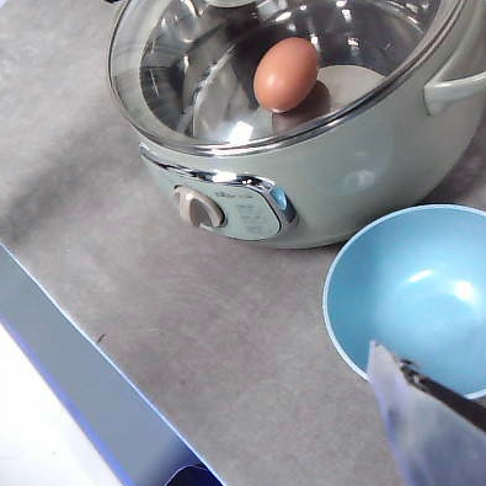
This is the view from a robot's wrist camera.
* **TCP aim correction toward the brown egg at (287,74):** 0.071 metres right, then 0.054 metres up
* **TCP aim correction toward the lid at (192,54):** 0.005 metres right, then 0.067 metres up
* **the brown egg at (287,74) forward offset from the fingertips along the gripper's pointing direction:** 0.302 metres
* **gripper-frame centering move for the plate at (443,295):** 0.162 metres right, then 0.074 metres down
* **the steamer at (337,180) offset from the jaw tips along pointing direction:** 0.208 metres
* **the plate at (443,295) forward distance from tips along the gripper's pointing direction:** 0.205 metres
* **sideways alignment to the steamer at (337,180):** 0.089 metres right
